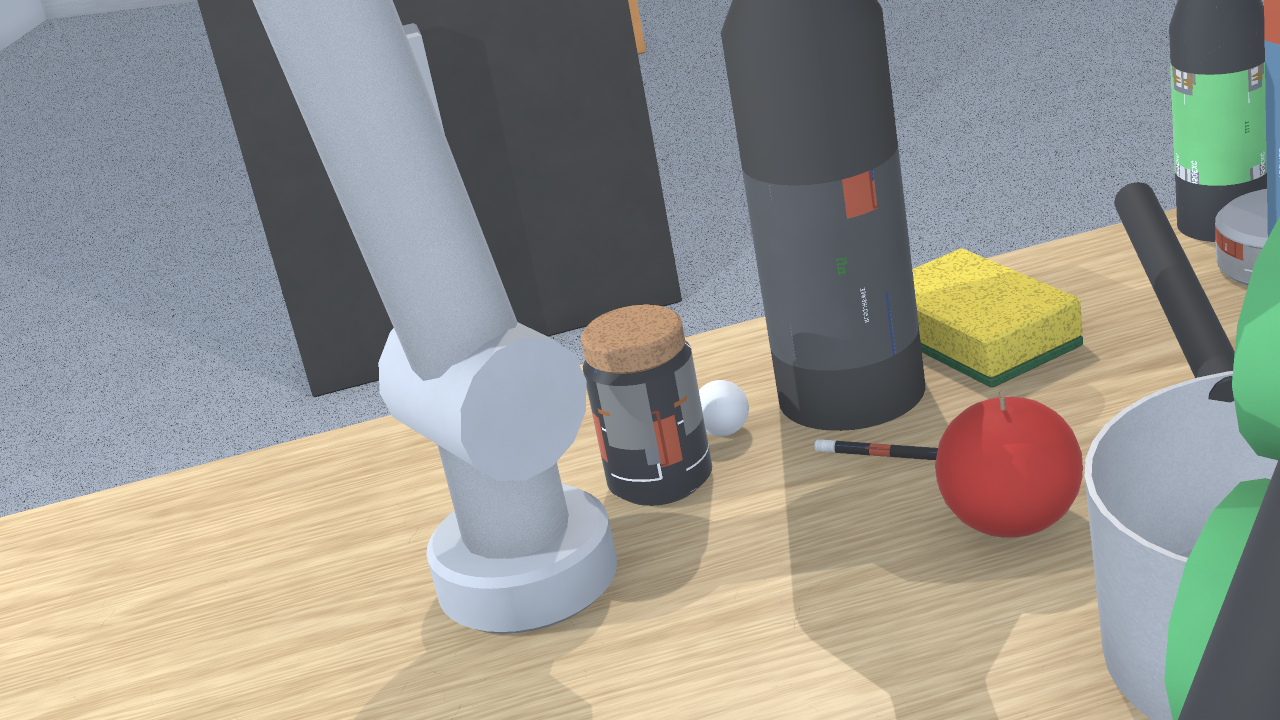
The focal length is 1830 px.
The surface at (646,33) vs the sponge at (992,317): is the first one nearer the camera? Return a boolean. false
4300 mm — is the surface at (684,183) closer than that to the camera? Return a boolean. true
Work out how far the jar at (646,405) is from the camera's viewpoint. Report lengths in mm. roughly 984 mm
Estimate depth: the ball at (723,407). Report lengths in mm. roughly 1055 mm
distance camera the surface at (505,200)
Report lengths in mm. roughly 2646 mm
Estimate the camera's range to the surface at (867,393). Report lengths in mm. roughly 1045 mm
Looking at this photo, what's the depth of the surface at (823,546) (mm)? roughly 956 mm
